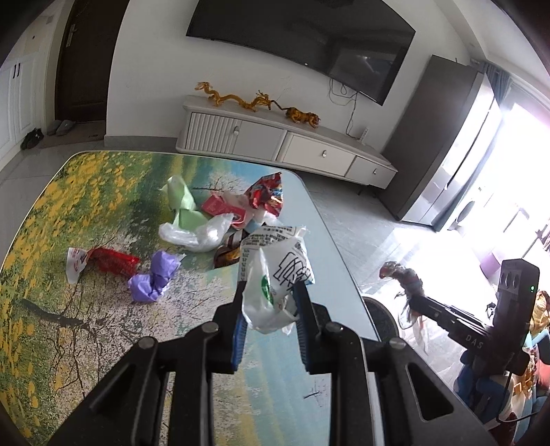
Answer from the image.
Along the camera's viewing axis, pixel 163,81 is 98.2 centimeters out.
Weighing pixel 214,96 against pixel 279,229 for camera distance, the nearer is pixel 279,229.
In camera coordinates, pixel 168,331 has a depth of 18.1 centimeters.
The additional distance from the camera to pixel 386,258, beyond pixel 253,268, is 114.9 centimeters.
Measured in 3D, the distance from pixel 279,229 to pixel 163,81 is 142.4 centimeters.
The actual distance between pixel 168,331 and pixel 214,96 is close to 127.6 centimeters.
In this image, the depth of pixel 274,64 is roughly 111.6 centimeters.
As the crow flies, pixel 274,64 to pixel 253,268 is 146.7 centimeters.
